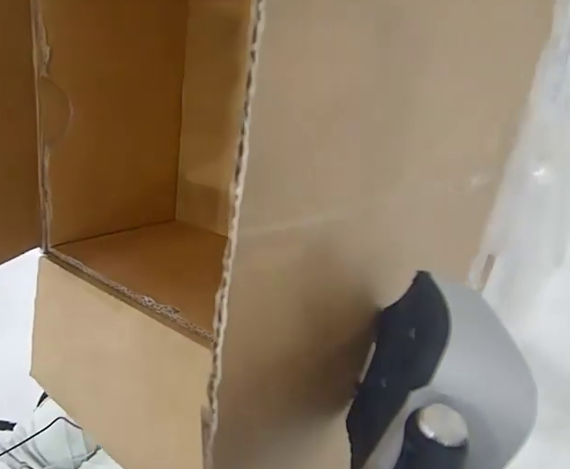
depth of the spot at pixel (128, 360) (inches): 11.1
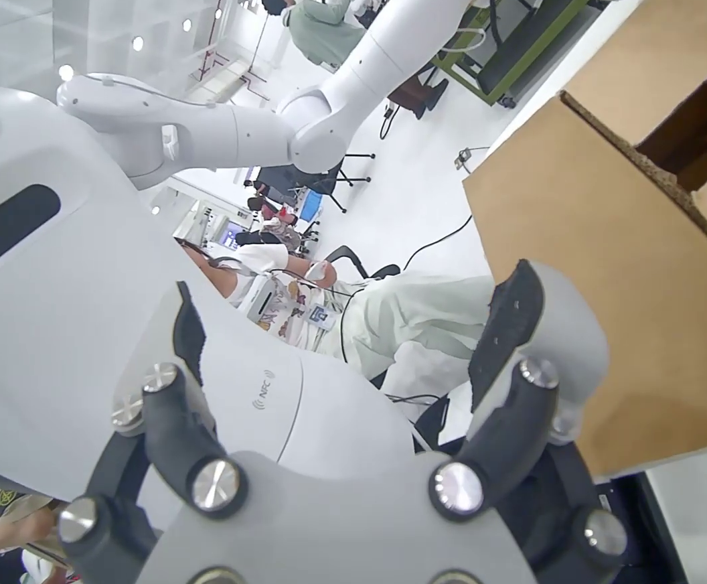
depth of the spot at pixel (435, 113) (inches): 104.4
